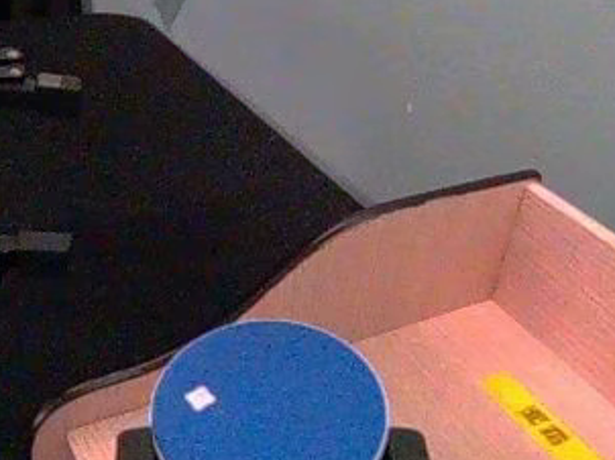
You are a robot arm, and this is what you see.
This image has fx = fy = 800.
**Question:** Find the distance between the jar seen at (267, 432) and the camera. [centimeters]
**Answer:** 15.2 cm

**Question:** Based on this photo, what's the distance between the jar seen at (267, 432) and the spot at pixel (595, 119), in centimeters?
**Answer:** 27.7 cm

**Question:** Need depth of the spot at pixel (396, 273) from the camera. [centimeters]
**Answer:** 28.4 cm

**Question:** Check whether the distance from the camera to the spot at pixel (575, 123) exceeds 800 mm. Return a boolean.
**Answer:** false

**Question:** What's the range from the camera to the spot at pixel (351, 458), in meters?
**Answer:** 0.150 m

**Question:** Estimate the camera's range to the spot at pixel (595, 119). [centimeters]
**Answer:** 37.6 cm

